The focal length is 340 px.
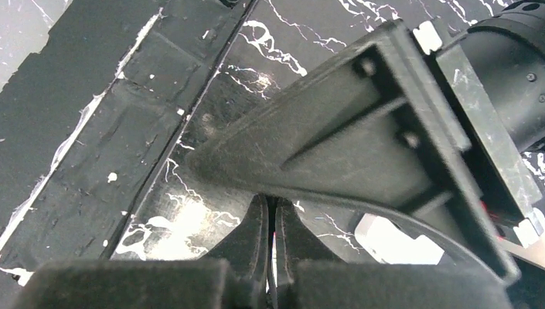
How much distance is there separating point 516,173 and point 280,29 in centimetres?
27.4

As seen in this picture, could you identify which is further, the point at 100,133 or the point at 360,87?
the point at 100,133

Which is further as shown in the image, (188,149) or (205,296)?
(188,149)

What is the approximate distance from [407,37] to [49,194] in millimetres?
264

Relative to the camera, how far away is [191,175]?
0.294m

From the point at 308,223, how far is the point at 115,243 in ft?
0.577

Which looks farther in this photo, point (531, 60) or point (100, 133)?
point (100, 133)

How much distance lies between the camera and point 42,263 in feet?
0.804

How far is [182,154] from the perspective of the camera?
0.292 m

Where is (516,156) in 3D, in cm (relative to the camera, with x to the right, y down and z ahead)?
(8.6, 0.1, 11.6)

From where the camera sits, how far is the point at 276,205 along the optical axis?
126 mm

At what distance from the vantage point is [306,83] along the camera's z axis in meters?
0.115

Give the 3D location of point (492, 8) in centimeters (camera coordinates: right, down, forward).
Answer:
(32.9, -21.9, 49.4)

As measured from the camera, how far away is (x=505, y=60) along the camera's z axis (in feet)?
0.413

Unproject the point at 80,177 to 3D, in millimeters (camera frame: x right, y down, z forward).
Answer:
(-149, 18, 260)

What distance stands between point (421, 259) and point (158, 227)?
0.281 meters

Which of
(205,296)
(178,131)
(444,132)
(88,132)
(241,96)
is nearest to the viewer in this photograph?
(205,296)

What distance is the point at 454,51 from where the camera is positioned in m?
0.111

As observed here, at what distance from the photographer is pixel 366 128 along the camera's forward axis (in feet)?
0.387

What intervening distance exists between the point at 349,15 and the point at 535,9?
0.874 feet

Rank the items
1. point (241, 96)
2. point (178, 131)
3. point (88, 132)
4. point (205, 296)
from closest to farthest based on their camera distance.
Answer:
point (205, 296) → point (88, 132) → point (178, 131) → point (241, 96)

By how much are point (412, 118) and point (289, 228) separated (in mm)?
54

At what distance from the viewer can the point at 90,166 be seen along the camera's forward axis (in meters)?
0.264
